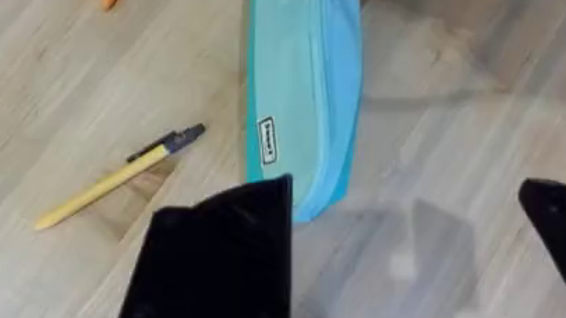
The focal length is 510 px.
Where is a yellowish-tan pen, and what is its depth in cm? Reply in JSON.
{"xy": [149, 156], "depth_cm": 39.0}
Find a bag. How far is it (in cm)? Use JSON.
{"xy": [304, 27], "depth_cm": 33.4}
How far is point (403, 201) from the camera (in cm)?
39.8
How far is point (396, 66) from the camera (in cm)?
42.1
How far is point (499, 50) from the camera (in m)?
0.426
